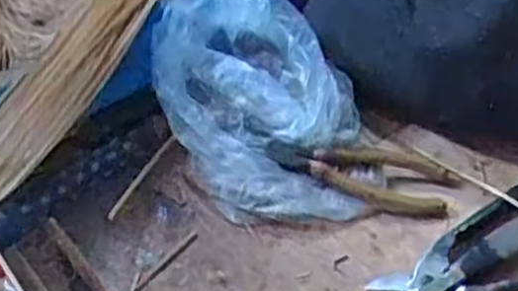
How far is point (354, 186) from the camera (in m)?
0.605
